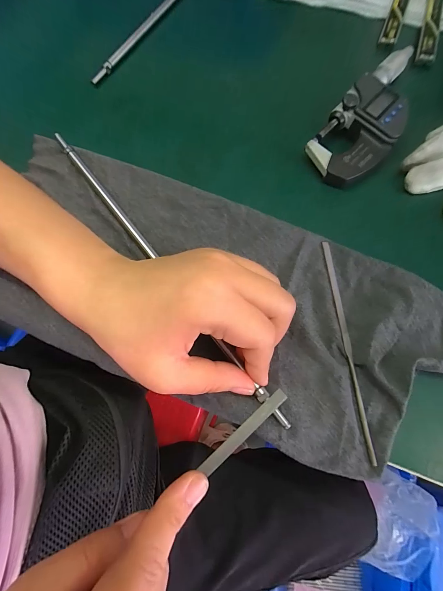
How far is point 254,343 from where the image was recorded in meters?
0.14

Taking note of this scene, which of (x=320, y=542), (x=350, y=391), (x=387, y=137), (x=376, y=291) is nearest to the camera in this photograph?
(x=350, y=391)

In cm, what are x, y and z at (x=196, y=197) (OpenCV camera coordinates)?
(-1.9, -7.4, 21.0)

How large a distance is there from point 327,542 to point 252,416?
0.952 ft

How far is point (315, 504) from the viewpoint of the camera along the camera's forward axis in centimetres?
33.5

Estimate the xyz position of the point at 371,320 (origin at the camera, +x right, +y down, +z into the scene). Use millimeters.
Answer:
(96, 16, 176)

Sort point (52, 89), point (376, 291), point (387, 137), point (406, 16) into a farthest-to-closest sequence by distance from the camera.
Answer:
point (52, 89) → point (406, 16) → point (387, 137) → point (376, 291)

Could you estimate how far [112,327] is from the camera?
0.443 feet

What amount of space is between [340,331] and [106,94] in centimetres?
56.7

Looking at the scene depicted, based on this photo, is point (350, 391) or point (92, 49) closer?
point (350, 391)

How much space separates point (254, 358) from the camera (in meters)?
0.14

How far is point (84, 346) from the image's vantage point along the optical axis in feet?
0.59

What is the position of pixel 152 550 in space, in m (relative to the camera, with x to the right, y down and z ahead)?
(-0.029, 0.110, 0.118)

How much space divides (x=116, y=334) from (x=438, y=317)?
0.639ft

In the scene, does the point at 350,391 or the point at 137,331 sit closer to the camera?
the point at 137,331

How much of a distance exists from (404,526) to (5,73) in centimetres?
94.7

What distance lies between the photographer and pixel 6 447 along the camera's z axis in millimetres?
232

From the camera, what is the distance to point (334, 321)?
0.588ft

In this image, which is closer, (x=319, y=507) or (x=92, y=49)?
(x=319, y=507)

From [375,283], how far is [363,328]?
35 mm

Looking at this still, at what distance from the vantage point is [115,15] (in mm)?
447

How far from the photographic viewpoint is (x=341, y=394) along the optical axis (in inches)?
6.40

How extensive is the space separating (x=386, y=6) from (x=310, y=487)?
547 mm
